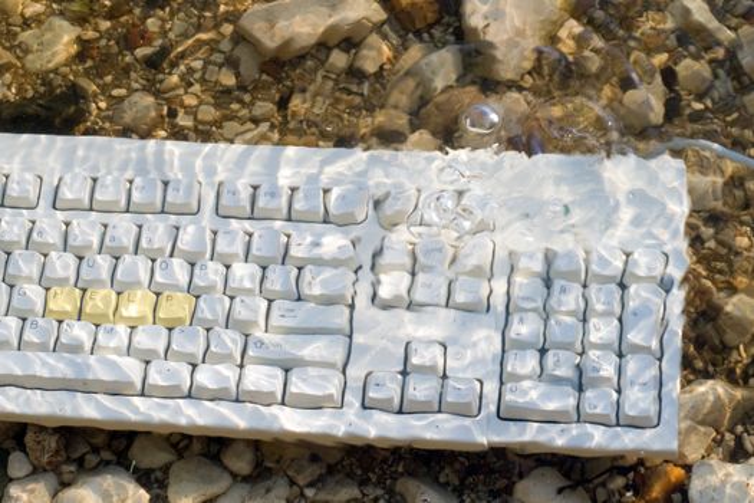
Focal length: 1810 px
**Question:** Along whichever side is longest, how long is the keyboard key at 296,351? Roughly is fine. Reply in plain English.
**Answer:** Approximately 2 inches.

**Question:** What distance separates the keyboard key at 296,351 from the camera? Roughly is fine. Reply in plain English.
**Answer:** Close to 35 inches.

